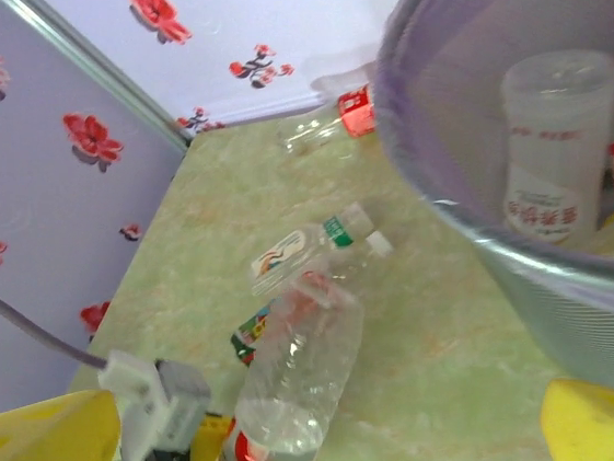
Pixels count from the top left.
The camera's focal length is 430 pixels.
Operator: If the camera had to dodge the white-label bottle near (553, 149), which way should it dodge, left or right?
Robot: left
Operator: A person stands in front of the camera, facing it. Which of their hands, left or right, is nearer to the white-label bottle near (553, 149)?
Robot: left
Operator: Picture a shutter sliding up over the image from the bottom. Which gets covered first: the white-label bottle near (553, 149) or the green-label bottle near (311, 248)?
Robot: the green-label bottle
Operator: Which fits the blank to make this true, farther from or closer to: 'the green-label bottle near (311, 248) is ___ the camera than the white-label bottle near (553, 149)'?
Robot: farther from
